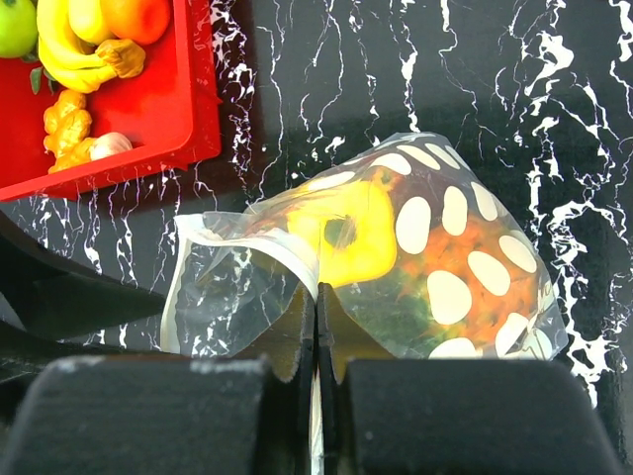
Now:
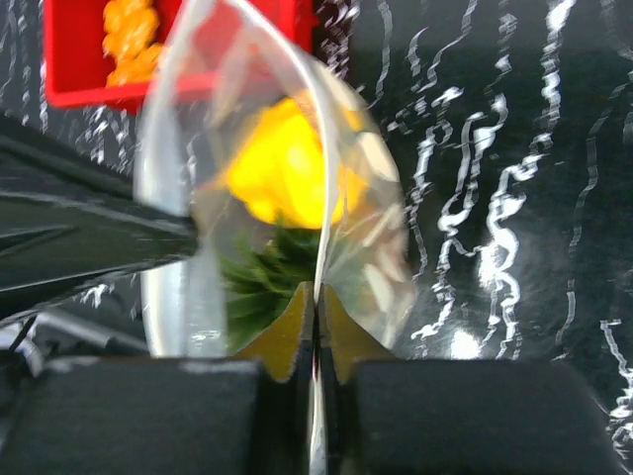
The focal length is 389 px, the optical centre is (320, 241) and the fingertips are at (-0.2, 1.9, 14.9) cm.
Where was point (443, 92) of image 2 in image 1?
[331, 141]
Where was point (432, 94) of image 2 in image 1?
[322, 144]
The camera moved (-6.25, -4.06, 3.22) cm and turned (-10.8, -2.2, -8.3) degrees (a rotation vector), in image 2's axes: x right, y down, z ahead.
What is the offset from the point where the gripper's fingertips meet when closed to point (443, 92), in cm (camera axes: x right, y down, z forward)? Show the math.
Match in image 1: (331, 141)
Lens distortion: small
With the camera's turn undone = (331, 141) rotated by (10.8, 2.2, 8.3) degrees = (368, 62)
Shift in x = 368 - 443 = -75 px
Pixels from centre = 368 - 320 = 48 px
Depth = (focal length × move right - pixels from centre × move ahead) / shift = (389 × (-6.25) - 48 × 3.22) / (-75) = (-2431.25 - 154.56) / (-75) = -2585.81 / (-75) = 34.5 cm
Right of the camera ≈ 11.0 cm
Down from the camera ≈ -13.3 cm
From the fingertips = (right, down, depth) - fingertips = (11.0, -13.3, 34.5) - (-0.2, 1.9, 14.9) = (11.2, -15.2, 19.6) cm
Would closing now pinch that exact spot? no
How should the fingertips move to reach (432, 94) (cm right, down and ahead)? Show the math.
Match in image 1: (322, 144)
Lens distortion: small
With the camera's turn undone = (322, 144) rotated by (10.8, 2.2, 8.3) degrees = (358, 64)
Shift in x = 358 - 432 = -74 px
Pixels from centre = 358 - 320 = 38 px
Depth = (focal length × move right - pixels from centre × move ahead) / shift = (389 × (-6.25) - 38 × 3.22) / (-74) = (-2431.25 - 122.36) / (-74) = -2553.61 / (-74) = 34.5 cm
Right of the camera ≈ 10.0 cm
Down from the camera ≈ -13.2 cm
From the fingertips = (right, down, depth) - fingertips = (10.0, -13.2, 34.5) - (-0.2, 1.9, 14.9) = (10.2, -15.1, 19.6) cm
Would closing now pinch that exact spot? no
